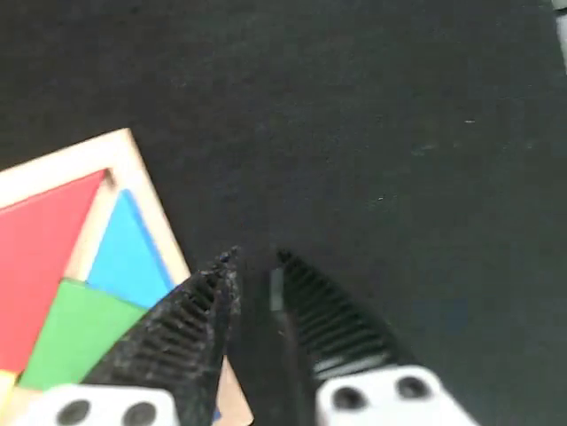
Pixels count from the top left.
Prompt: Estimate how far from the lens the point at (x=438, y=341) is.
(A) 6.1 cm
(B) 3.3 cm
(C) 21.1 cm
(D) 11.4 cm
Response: (C)

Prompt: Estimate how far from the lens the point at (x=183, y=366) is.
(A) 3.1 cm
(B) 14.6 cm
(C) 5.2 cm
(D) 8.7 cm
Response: (D)

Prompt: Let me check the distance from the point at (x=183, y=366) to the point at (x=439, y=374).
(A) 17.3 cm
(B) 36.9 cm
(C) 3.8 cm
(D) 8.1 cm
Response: (A)

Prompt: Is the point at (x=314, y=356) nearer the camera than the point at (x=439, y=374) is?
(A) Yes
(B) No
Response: (A)

